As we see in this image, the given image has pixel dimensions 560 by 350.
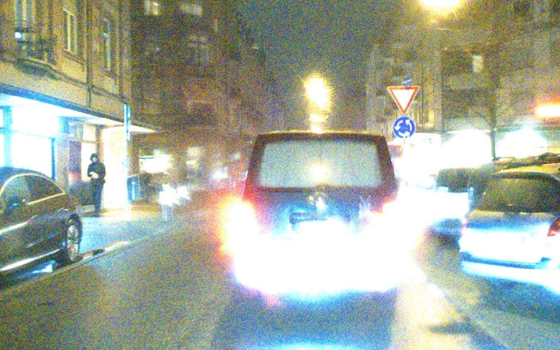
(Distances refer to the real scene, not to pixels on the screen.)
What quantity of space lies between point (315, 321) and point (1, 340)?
302 centimetres

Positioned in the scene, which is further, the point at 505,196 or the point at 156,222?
the point at 156,222

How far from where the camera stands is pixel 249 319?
7.51 metres

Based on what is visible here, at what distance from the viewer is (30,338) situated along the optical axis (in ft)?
22.5

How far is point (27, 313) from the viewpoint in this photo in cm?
790

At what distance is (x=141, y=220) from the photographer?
21.3 meters

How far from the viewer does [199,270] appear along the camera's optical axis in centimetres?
1099

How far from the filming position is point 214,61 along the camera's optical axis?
2109 inches

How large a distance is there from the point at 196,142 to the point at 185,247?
3958cm

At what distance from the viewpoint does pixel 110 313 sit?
25.9 feet

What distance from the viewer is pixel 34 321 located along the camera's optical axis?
7.44 m

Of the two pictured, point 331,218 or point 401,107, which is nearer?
point 331,218

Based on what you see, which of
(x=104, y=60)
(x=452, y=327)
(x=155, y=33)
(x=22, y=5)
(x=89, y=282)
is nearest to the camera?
(x=452, y=327)

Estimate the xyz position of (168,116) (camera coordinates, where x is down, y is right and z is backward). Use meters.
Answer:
(-4.14, -8.18, -52.47)

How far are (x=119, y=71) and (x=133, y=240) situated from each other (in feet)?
47.7

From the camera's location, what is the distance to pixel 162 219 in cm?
2108

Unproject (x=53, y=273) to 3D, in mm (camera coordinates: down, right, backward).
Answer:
(1375, -3309, -10650)

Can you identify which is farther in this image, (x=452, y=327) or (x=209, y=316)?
(x=209, y=316)

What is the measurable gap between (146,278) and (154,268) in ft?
3.41

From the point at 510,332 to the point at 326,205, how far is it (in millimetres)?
2302

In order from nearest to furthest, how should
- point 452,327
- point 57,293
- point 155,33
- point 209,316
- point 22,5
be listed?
point 452,327 < point 209,316 < point 57,293 < point 22,5 < point 155,33

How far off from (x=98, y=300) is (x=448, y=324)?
4.13m

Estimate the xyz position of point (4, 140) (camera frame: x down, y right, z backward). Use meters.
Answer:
(-0.86, -7.26, -19.24)
